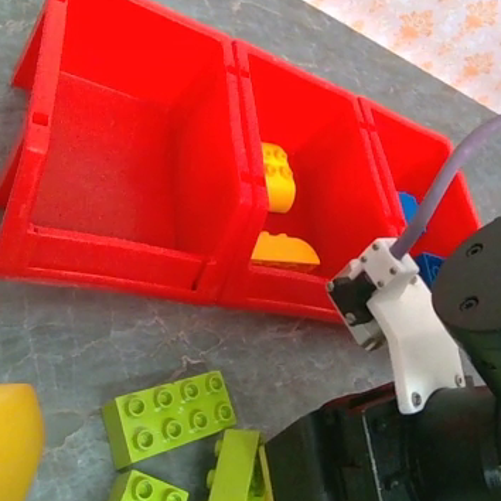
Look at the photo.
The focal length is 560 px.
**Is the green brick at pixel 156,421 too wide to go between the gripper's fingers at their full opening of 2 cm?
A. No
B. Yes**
B.

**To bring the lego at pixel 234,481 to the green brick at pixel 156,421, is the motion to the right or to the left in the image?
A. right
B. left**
B.

